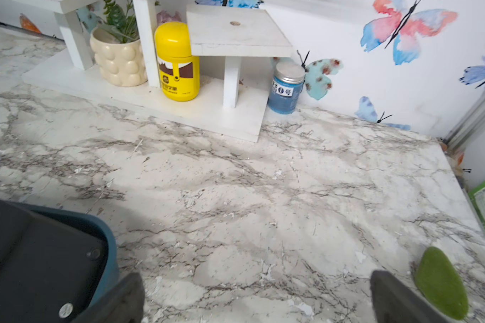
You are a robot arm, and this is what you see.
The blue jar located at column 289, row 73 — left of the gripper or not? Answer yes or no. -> no
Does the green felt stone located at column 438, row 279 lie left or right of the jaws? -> Looks like right.
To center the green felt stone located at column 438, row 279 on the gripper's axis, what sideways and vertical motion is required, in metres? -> You'd move 0.233 m to the right and 0.180 m down.
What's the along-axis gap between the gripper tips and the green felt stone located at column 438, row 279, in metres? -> Approx. 0.140 m.
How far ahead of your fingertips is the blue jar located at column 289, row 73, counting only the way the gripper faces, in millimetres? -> 419 mm from the fingertips.
